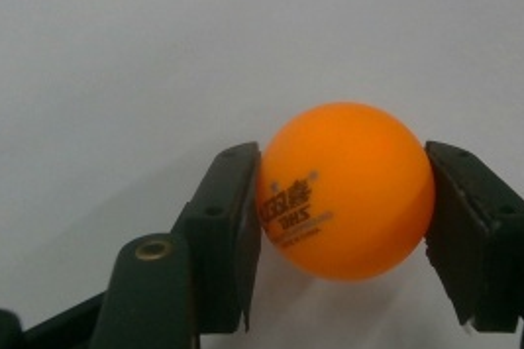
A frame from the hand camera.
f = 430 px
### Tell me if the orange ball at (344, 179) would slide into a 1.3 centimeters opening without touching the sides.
Nope.

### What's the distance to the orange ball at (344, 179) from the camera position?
2.7 inches.

